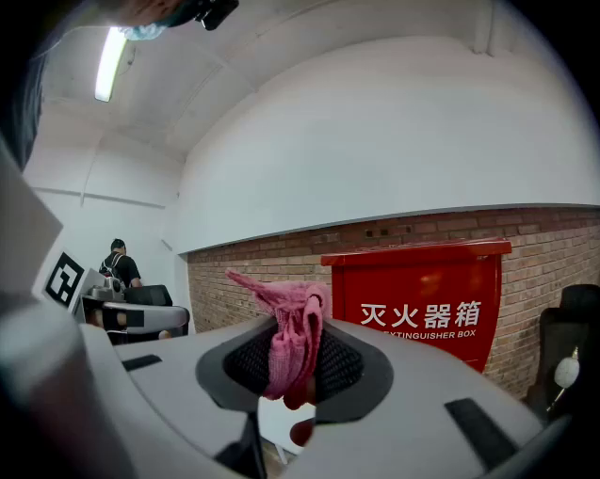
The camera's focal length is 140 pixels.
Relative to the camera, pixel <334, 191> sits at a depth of sixty-six centimetres.
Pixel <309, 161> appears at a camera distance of seventy-four centimetres.
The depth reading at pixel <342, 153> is sixty-six centimetres.
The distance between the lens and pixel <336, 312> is twenty-seven centimetres.
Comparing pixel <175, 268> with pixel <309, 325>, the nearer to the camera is pixel <309, 325>.
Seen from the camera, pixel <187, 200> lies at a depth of one hundred fifty-nine centimetres.
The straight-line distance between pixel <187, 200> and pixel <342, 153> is one hundred ninety-five centimetres.
